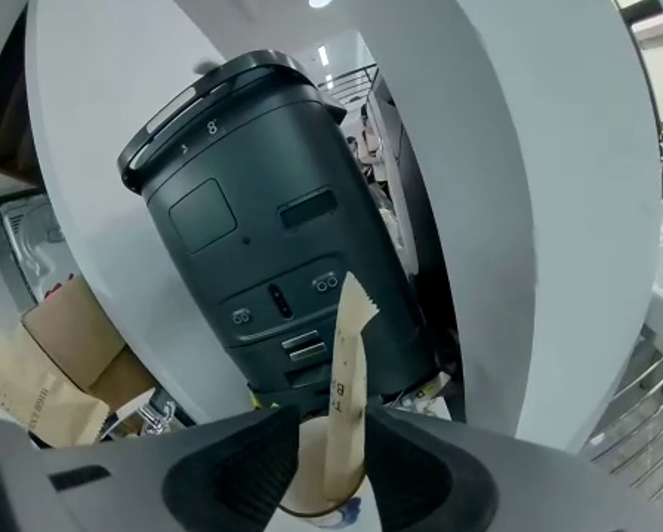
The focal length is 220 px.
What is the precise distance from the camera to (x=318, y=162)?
0.437 meters

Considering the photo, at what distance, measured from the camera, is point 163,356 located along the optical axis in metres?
0.532

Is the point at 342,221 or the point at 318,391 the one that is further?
the point at 318,391

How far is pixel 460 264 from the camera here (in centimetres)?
30.6

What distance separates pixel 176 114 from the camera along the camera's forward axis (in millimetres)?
343

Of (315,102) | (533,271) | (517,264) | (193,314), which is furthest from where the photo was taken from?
(193,314)

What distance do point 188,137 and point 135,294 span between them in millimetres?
457

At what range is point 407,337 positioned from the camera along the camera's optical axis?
0.547 metres

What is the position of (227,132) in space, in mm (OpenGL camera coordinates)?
(-209, 276, -404)

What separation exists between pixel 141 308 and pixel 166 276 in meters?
0.157

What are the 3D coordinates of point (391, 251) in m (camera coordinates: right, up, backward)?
(0.143, 0.037, -0.528)

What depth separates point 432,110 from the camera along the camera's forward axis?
20.1 centimetres

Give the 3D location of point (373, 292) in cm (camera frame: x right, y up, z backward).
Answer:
(9.7, -6.0, -50.4)

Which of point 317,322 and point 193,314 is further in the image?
point 193,314

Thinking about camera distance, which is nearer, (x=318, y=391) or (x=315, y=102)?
(x=315, y=102)

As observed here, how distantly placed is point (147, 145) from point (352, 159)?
471 mm

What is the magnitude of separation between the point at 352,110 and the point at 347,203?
536.6 centimetres

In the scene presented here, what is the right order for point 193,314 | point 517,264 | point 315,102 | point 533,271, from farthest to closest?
point 193,314 > point 315,102 > point 517,264 > point 533,271

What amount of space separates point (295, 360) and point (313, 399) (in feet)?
0.477

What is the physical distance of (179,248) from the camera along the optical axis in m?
0.485

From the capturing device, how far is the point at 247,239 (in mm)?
462

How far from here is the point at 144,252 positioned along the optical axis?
59.7 cm

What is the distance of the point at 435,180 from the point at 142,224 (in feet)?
2.761
